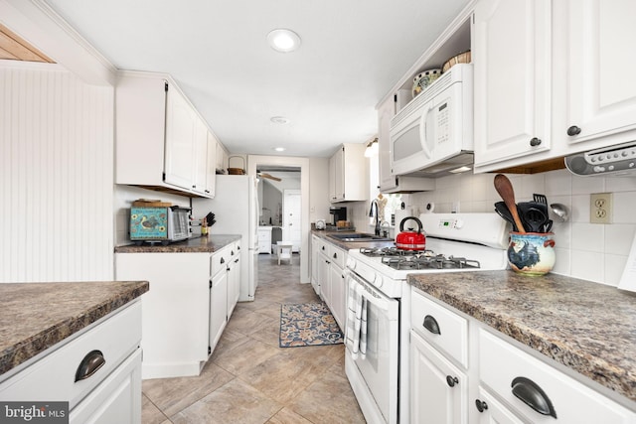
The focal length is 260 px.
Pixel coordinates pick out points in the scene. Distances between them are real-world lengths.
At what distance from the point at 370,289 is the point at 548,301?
75cm

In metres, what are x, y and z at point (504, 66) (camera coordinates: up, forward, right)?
(0.60, 1.08, 0.76)

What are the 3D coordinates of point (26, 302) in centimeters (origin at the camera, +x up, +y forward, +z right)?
(-25, 73, -81)

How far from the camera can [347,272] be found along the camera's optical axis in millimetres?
1870

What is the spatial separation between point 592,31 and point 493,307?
0.87 m

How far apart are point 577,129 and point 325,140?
2.91 m

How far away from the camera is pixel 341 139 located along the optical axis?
11.5 ft

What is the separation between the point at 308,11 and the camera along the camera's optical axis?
4.29 ft

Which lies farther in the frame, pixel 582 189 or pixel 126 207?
pixel 126 207

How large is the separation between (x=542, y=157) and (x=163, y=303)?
90.8 inches

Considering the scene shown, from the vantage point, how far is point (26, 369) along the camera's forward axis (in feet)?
1.71

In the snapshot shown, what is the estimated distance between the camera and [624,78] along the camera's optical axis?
2.34ft

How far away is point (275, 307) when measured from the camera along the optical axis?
3289mm

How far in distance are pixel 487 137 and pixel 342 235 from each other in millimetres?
2343

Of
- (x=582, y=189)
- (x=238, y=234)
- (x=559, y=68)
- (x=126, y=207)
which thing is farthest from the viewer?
(x=238, y=234)

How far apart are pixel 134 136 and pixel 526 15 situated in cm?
225

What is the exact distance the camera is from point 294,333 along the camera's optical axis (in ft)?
8.39

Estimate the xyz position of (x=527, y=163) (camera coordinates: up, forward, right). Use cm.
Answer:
(19, 101, 80)

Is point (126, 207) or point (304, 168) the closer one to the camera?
point (126, 207)

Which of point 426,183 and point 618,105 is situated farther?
point 426,183

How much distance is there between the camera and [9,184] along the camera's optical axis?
171 cm

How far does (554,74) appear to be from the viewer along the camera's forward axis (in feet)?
2.93

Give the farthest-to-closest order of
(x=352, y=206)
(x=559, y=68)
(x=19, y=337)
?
(x=352, y=206)
(x=559, y=68)
(x=19, y=337)
